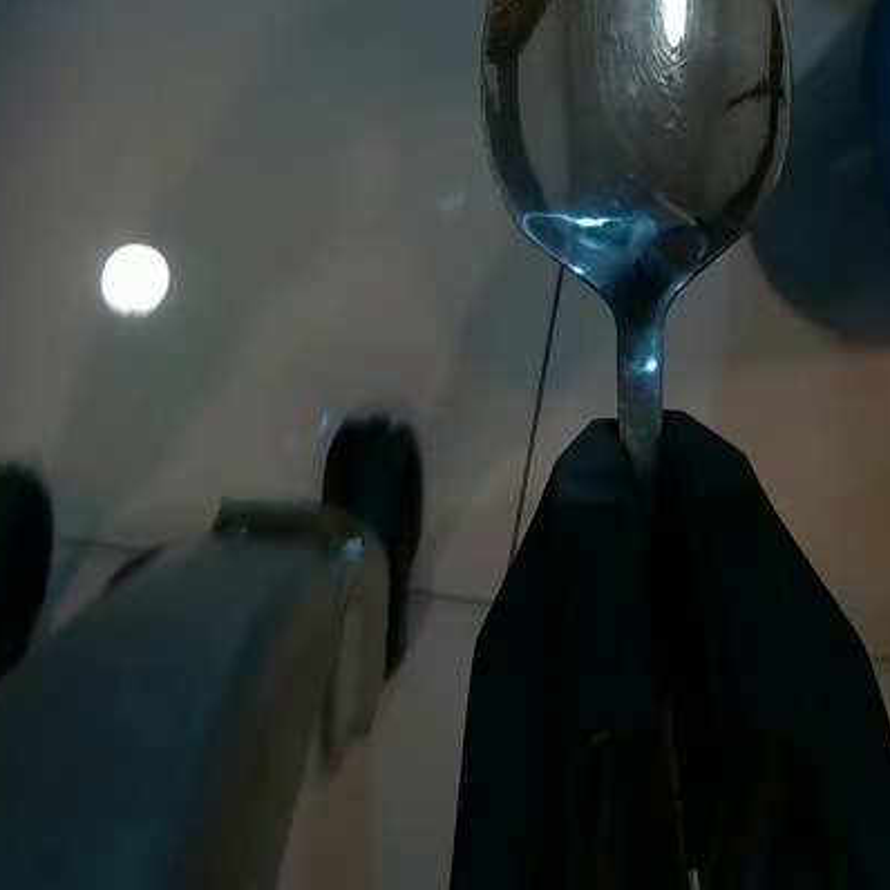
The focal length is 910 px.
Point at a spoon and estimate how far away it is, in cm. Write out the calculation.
Pixel: (638, 30)
Edge pixels: (486, 141), (786, 141)
Size in the image = 786 − 486 = 300 px
Real size ≈ 4.0 cm
Depth = focal length × real size / size in the image = 910 × 4.0 / 300 = 12.1 cm
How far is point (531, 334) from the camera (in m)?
0.666
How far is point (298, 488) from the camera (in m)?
0.654
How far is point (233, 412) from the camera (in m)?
0.647
